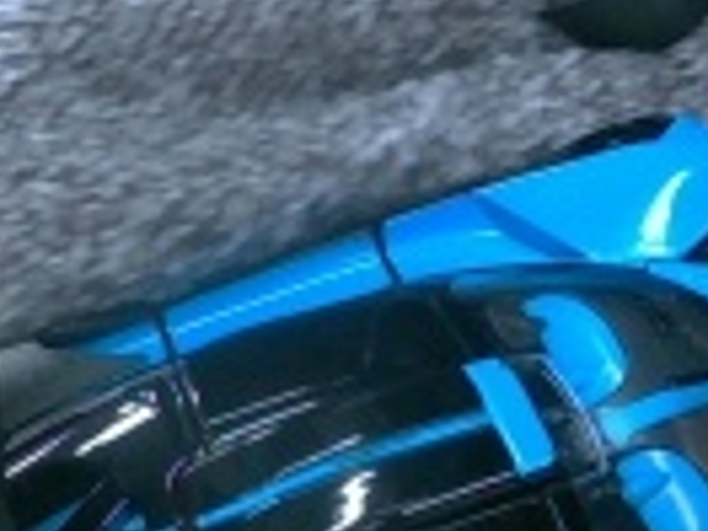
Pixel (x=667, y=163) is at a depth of 0.132 meters.
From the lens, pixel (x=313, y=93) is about 0.131 meters away.
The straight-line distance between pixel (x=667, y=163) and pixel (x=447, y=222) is 0.026 meters.
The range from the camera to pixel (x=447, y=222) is 0.128 meters.
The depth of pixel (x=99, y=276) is 0.119 meters.
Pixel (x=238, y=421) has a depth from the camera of 0.105 meters.
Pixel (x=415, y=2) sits 0.132 meters from the camera.
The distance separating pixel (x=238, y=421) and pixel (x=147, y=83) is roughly 0.040 meters.
